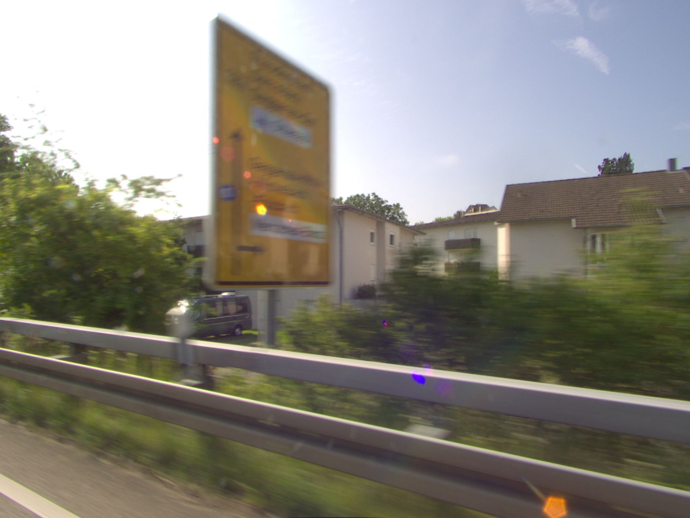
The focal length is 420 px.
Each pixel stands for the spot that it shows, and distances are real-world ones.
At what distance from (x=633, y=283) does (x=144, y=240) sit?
7094mm

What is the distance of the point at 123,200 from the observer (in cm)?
829

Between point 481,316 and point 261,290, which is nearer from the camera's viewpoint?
point 481,316

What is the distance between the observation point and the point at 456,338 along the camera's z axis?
4.70 m

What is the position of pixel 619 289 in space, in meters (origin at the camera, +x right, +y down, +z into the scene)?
(2.89, 0.31, 4.55)

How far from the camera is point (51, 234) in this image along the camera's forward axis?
7578 mm

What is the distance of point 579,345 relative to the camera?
406cm

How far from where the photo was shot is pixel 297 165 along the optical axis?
5908 millimetres

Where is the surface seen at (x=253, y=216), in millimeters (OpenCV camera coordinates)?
(-1124, -493, 5146)

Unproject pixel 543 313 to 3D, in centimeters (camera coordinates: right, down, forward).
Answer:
(195, 52, 422)

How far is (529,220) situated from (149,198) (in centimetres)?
2249

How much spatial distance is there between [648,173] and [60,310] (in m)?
32.0

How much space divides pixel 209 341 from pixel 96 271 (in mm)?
16660

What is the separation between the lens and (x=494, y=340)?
153 inches

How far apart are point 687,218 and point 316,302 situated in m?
22.0

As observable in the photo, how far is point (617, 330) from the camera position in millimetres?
3622

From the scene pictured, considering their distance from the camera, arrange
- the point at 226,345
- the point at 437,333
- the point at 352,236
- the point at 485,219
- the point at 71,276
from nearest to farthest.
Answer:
1. the point at 437,333
2. the point at 71,276
3. the point at 226,345
4. the point at 352,236
5. the point at 485,219

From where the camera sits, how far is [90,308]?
278 inches

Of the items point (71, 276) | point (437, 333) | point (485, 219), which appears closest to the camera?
point (437, 333)

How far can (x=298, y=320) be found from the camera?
30.7 meters

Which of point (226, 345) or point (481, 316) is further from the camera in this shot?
point (226, 345)

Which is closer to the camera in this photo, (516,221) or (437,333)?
(437,333)

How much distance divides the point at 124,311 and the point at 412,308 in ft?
16.9
